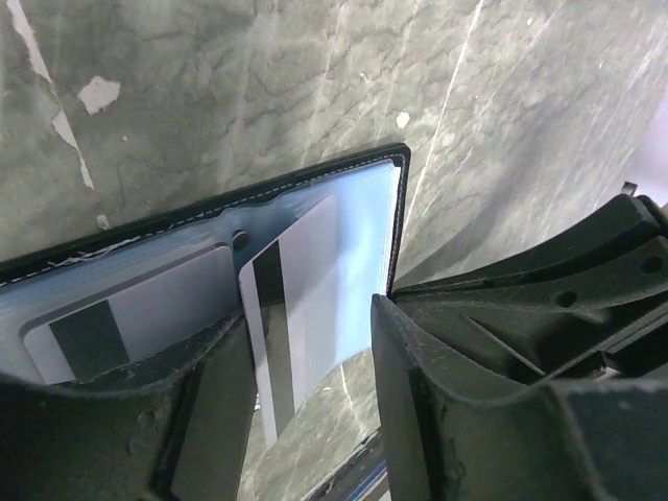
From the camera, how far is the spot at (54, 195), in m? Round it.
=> 0.09 meters
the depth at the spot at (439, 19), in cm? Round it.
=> 16 centimeters
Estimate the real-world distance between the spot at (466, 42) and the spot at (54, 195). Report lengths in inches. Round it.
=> 6 inches
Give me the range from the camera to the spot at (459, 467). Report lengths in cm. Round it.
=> 6 centimeters
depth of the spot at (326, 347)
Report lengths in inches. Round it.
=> 7 inches
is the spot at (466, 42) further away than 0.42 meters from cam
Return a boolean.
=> False
